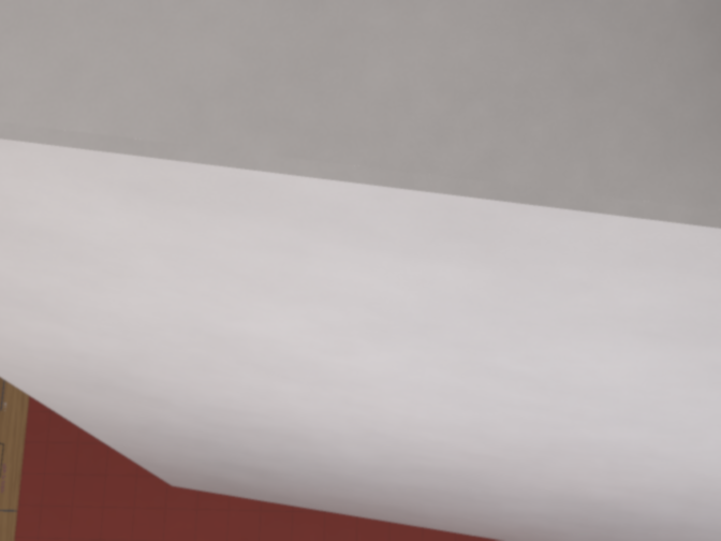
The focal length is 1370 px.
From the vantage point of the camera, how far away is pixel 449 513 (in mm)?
836

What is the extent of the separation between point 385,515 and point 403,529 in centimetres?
3.4

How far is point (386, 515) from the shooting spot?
907 millimetres

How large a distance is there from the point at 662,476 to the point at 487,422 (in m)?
0.10

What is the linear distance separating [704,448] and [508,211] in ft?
0.80

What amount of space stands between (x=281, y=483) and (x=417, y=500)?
0.09m

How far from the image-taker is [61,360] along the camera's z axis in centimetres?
56.3

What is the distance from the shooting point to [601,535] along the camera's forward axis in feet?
2.65

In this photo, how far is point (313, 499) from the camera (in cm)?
89.1

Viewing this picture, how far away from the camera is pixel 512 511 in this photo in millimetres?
775

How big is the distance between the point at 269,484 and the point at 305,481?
0.05 metres

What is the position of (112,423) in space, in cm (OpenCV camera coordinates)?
(-13.0, 8.0, 71.5)

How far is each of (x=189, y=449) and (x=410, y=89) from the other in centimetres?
49.0

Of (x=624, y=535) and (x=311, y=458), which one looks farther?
(x=624, y=535)

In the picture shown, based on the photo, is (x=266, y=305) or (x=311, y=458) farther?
(x=311, y=458)

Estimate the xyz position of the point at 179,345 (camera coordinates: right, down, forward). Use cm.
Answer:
(-6.5, 2.7, 49.3)

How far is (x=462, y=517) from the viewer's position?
84.5 centimetres

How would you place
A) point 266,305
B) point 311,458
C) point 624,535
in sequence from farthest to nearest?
1. point 624,535
2. point 311,458
3. point 266,305

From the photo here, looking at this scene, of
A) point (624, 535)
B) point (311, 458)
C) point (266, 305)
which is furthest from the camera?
point (624, 535)

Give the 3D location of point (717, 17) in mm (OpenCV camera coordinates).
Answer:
(78, -55, 299)

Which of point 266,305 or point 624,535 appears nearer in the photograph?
point 266,305

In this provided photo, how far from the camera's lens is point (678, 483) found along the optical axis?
1.940 feet

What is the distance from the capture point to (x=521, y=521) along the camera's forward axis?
81.0 cm
